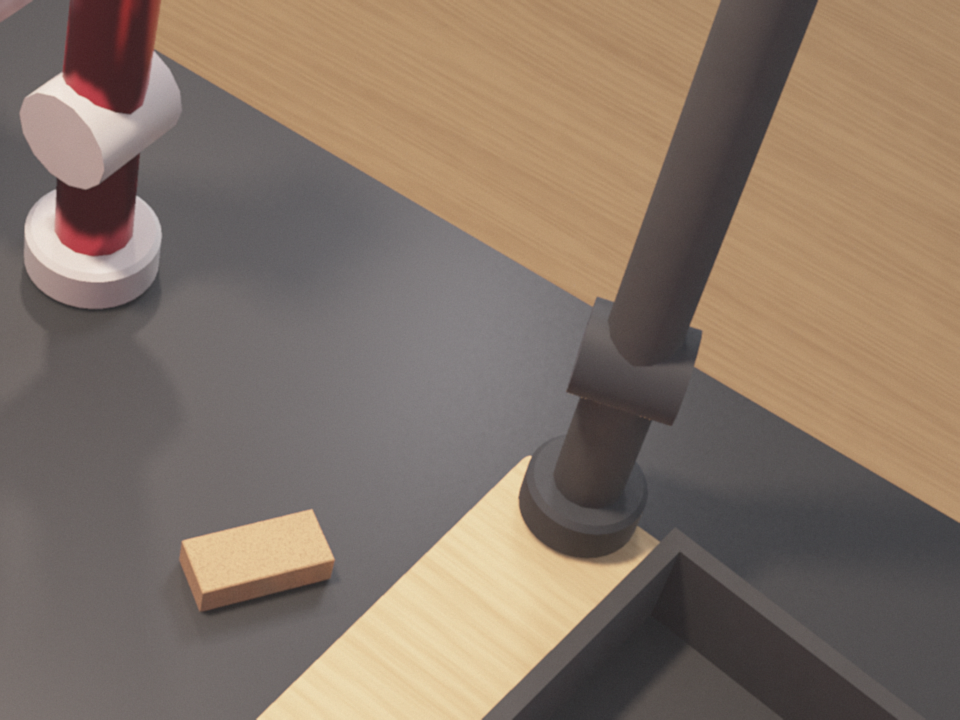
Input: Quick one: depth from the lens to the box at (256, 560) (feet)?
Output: I'd estimate 4.2 ft.
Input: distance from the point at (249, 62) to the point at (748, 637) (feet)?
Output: I'd say 5.8 ft.
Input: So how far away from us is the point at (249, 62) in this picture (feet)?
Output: It's 9.5 ft away.
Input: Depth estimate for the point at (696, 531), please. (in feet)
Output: Roughly 4.5 ft.
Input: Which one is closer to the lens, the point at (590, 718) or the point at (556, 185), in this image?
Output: Looks like the point at (590, 718).
